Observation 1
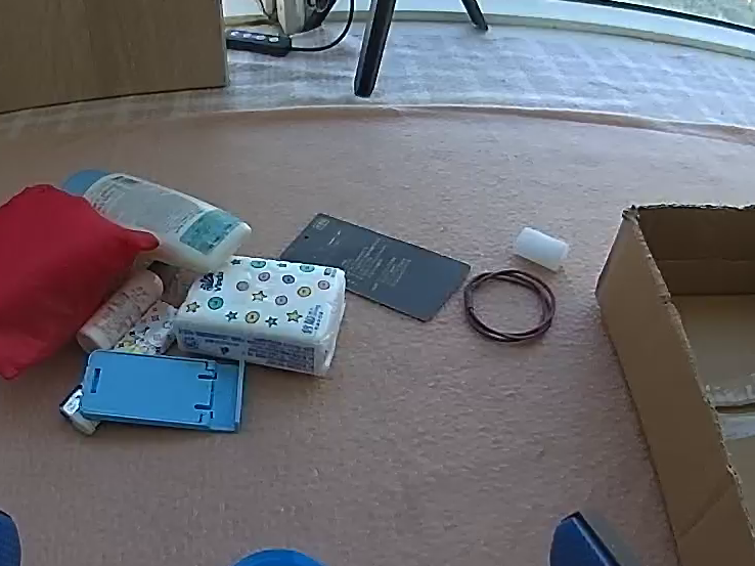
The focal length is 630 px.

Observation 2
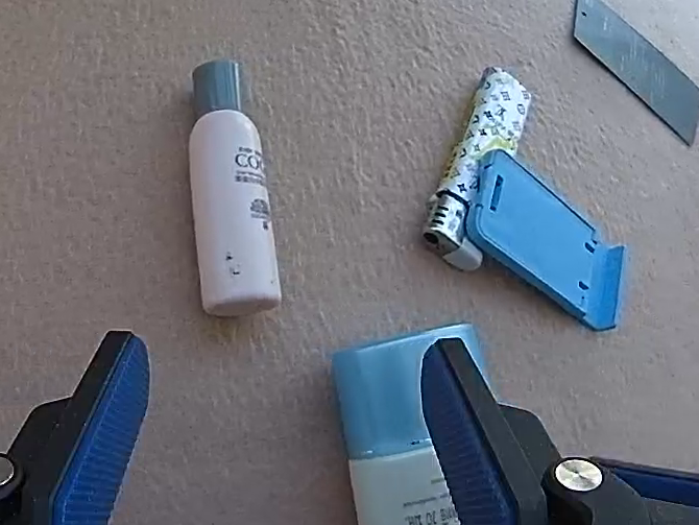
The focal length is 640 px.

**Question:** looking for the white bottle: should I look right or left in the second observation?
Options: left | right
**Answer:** left

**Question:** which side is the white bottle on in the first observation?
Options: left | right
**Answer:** left

